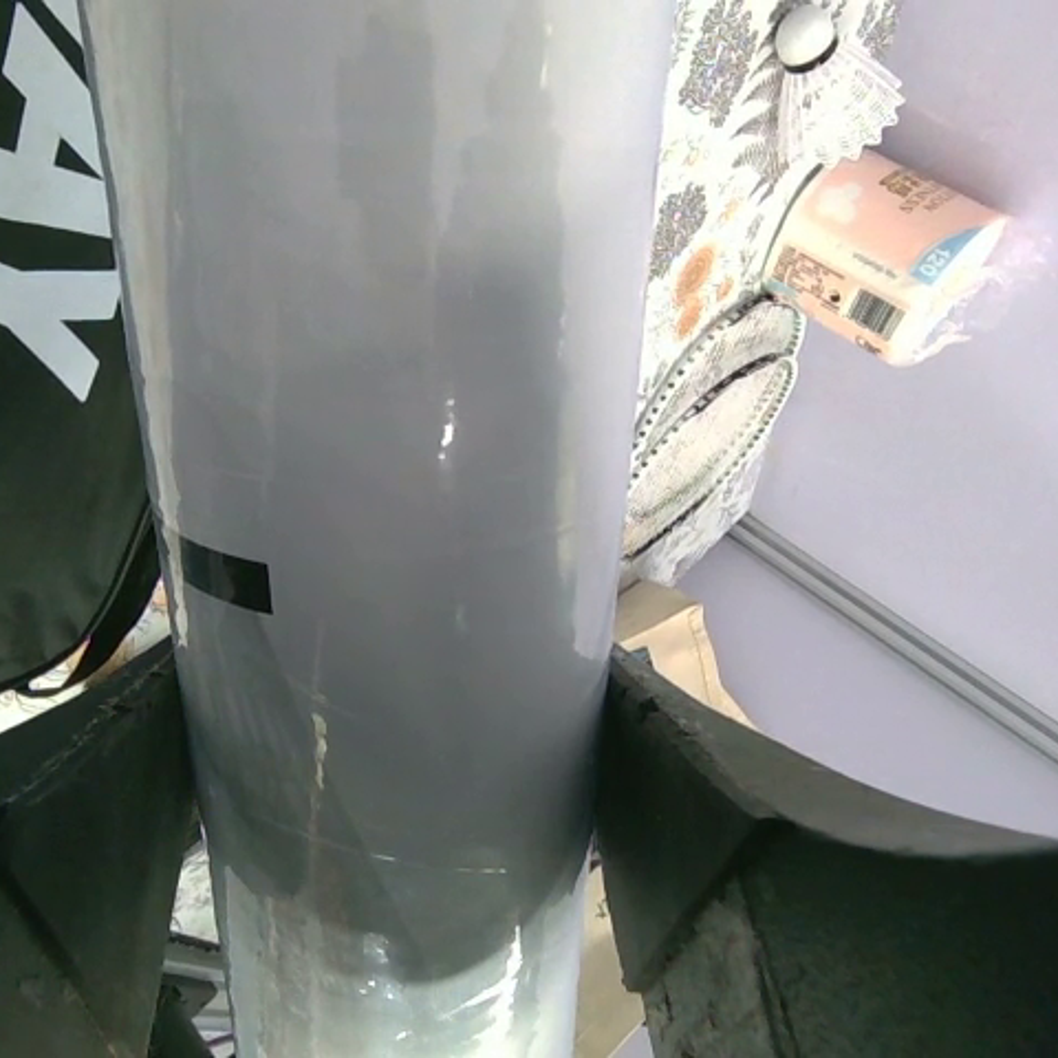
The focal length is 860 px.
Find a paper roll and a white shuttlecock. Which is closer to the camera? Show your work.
Paper roll: pixel (880, 252), depth ≈ 53.9 cm
White shuttlecock: pixel (843, 98), depth ≈ 44.8 cm
Compare the depths: 44.8 < 53.9
Answer: white shuttlecock
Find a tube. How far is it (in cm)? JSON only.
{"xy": [382, 199], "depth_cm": 7.4}
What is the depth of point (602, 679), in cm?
11.4
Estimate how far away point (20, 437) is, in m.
0.263
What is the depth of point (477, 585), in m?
0.091
